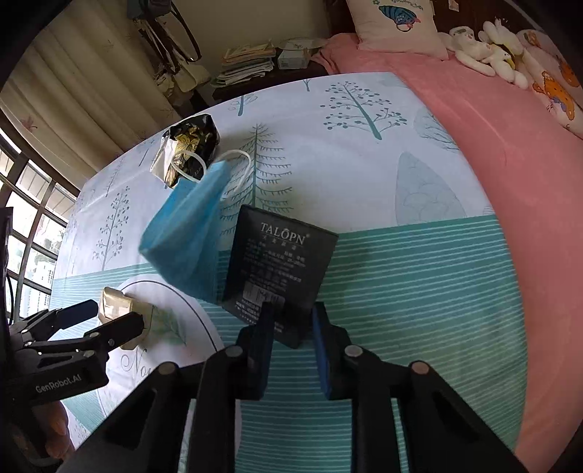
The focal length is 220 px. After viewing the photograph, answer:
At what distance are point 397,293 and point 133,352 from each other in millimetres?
218

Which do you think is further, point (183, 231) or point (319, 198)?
point (319, 198)

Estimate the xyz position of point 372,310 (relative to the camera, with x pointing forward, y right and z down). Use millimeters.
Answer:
(123, 47, 36)

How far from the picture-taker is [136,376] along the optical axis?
0.138m

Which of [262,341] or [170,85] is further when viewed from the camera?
[170,85]

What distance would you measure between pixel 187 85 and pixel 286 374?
0.927 m

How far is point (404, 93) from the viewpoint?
19.3 centimetres

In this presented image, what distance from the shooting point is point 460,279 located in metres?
0.114

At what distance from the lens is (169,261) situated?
4.04 inches

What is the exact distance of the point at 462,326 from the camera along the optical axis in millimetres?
103

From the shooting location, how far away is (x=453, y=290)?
11.3cm

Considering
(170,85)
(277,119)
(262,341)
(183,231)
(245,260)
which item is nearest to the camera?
(262,341)

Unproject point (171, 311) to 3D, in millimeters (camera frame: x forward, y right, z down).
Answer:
(154, -96, 48)

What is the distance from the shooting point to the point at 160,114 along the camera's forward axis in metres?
0.550

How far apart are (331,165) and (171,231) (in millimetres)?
130

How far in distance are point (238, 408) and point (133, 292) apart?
14.4 cm

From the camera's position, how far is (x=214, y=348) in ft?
0.444
